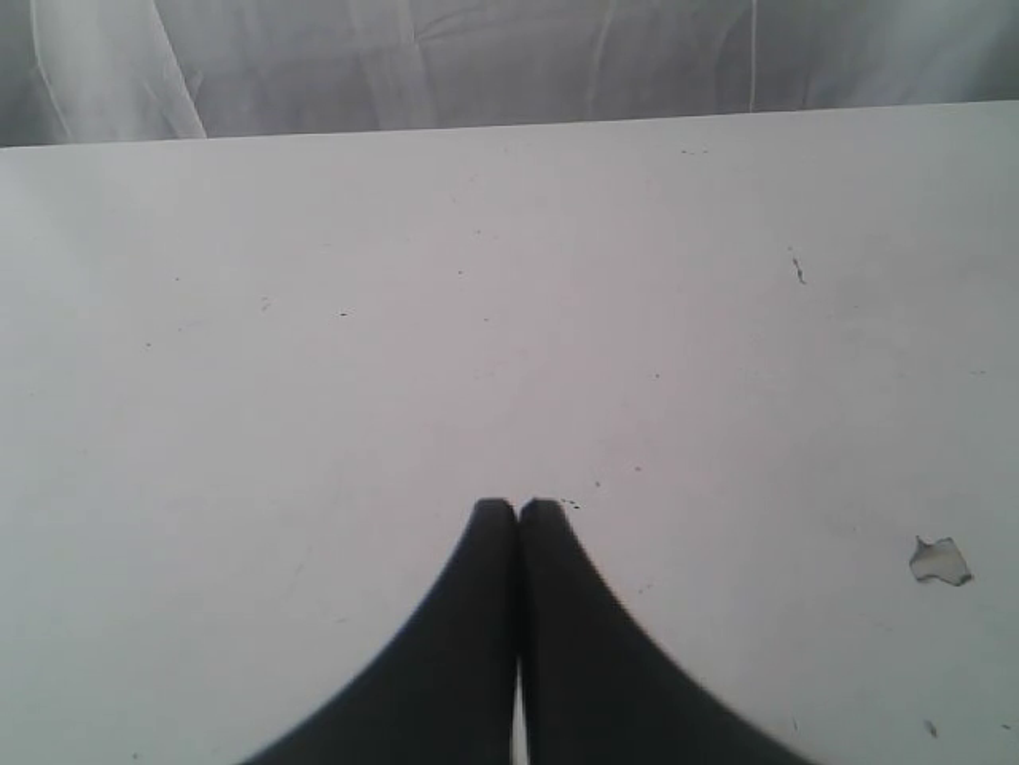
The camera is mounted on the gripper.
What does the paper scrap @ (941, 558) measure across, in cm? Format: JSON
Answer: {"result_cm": 2.0}
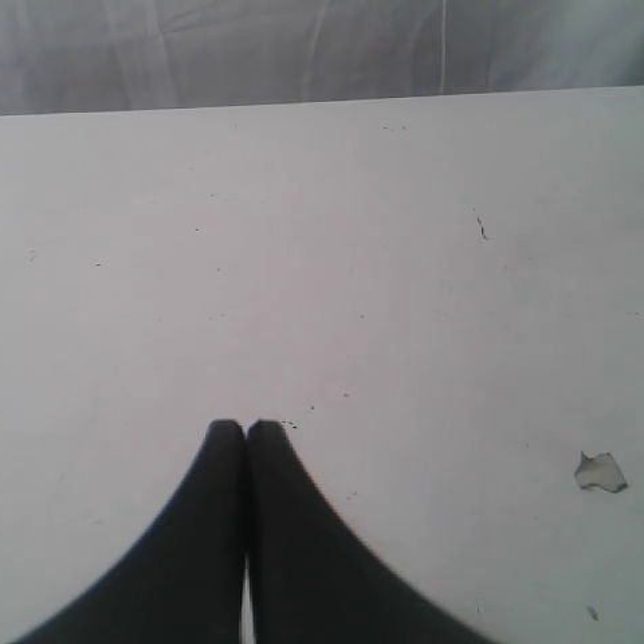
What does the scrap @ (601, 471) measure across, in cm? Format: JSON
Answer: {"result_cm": 2.1}
